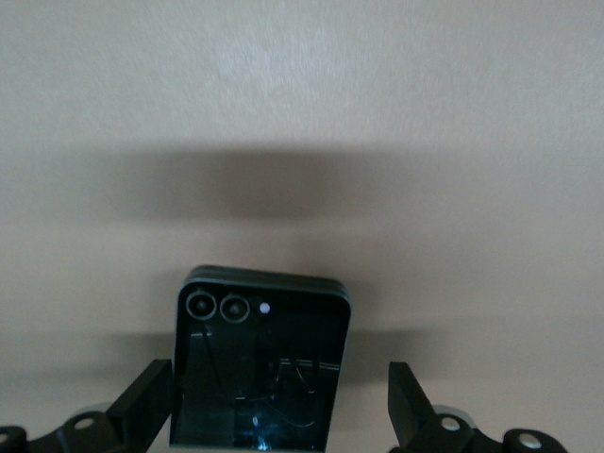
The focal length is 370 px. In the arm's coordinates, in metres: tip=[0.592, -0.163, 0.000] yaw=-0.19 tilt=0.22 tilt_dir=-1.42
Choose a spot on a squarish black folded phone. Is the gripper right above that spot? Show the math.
Squarish black folded phone: at (260, 368)
Where the gripper would land: (282, 368)
Error right in the image ≈ -0.009 m
Error up in the image ≈ 0.009 m
Image right, in the arm's axes = (cos(yaw), sin(yaw)) = (cos(-0.19), sin(-0.19)) = (0.982, -0.189)
Image up, in the arm's axes = (-sin(yaw), cos(yaw)) = (0.189, 0.982)
Move = error right * image right + error up * image up = -0.009 * (0.982, -0.189) + 0.009 * (0.189, 0.982) = (-0.007, 0.011) m
New position = tip + move = (0.592, -0.163) + (-0.007, 0.011) = (0.585, -0.152) m
Distance to move = sqrt((-0.007)^2 + 0.011^2) = 0.013 m
Lined up (within 0.02 m)? 0.013 < 0.02, so yes
